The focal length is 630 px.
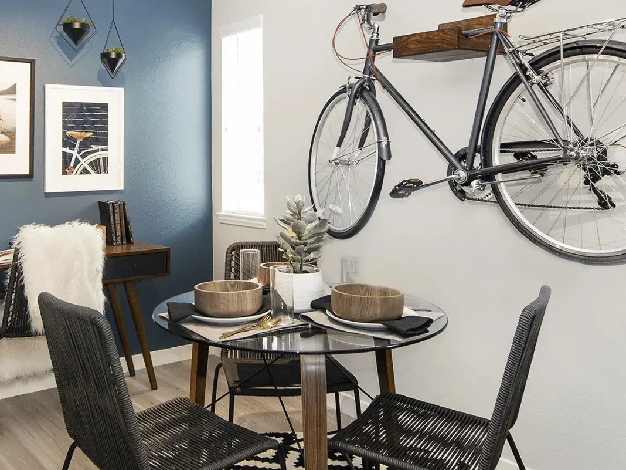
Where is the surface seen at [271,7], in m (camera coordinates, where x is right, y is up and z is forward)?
(-0.25, 1.32, 3.64)

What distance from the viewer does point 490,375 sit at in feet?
8.88

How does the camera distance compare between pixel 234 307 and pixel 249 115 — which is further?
pixel 249 115

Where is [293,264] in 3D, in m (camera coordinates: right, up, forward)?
(-0.07, -0.10, 2.14)

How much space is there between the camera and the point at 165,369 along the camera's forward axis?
3.95 metres

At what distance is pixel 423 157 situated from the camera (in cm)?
287

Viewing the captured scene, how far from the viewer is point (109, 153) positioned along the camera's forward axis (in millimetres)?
3730

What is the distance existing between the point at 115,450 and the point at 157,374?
2.35m

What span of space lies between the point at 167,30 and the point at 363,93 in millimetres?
1607

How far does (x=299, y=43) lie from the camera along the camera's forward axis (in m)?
3.46

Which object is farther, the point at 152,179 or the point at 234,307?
the point at 152,179

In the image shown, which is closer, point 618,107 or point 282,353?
point 282,353

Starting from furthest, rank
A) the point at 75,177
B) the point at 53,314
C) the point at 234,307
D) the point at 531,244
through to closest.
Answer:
the point at 75,177 → the point at 531,244 → the point at 234,307 → the point at 53,314

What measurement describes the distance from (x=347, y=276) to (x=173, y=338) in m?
2.13

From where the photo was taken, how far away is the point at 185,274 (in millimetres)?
4131

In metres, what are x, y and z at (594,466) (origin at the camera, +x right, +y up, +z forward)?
(1.00, -0.83, 2.40)

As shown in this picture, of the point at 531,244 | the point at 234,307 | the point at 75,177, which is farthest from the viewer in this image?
the point at 75,177

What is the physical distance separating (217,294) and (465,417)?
0.87m

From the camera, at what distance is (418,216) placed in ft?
9.55

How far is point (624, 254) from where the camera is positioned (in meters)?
2.21

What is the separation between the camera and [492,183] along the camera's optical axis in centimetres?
251

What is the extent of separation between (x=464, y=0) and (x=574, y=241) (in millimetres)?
1048

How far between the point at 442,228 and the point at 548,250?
1.70 feet
